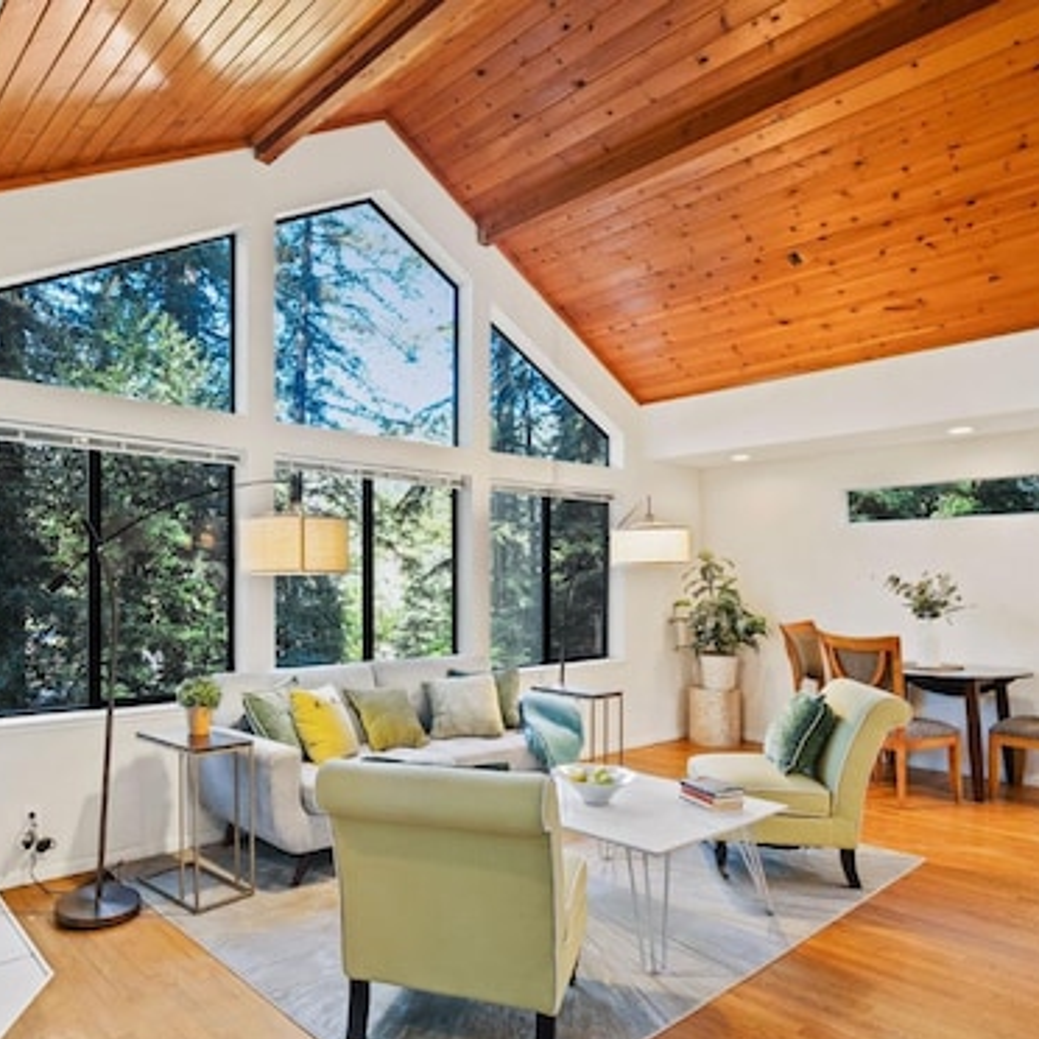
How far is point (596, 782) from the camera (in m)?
3.215
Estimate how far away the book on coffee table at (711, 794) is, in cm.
322.7
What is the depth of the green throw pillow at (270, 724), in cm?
400.0
